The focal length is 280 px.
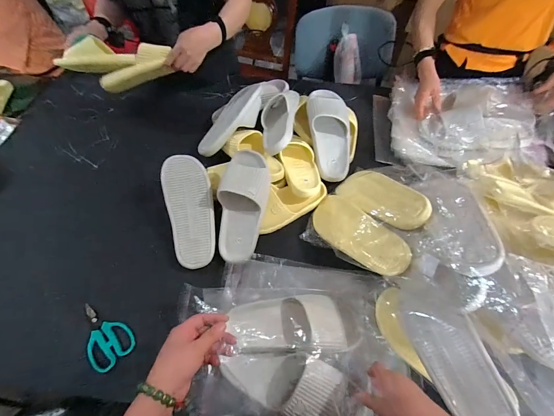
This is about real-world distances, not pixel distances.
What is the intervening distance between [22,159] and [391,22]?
1.617 m

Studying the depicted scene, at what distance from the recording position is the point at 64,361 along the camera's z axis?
45.66 inches

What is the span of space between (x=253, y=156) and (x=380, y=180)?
308 mm

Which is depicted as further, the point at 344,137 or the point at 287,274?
the point at 344,137

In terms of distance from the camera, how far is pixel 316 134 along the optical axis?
2.517 ft

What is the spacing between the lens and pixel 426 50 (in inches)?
31.81

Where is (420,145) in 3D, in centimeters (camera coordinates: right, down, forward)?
(39.9, -17.5, 77.0)

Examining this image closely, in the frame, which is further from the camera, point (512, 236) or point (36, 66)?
point (36, 66)

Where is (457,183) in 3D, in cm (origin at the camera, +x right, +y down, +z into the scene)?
(36.8, -5.0, 56.5)

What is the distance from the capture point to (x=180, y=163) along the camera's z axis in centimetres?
67.9

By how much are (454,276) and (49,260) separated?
1360 millimetres

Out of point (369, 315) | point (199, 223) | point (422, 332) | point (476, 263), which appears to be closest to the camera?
point (476, 263)

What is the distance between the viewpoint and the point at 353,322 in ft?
1.884

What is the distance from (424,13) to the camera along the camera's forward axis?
78.7cm

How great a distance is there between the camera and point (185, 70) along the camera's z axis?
2.529 ft

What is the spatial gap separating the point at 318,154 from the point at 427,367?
0.525 meters

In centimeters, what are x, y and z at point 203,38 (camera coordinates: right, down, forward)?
(-19.8, -45.9, 75.0)

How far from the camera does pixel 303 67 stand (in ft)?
4.858

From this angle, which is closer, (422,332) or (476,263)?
(476,263)

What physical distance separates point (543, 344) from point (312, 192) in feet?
1.614

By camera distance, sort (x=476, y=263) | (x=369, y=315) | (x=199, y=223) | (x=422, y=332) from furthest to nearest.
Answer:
(x=199, y=223) > (x=369, y=315) > (x=422, y=332) > (x=476, y=263)

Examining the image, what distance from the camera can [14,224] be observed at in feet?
3.137

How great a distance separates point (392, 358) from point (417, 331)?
0.310 ft
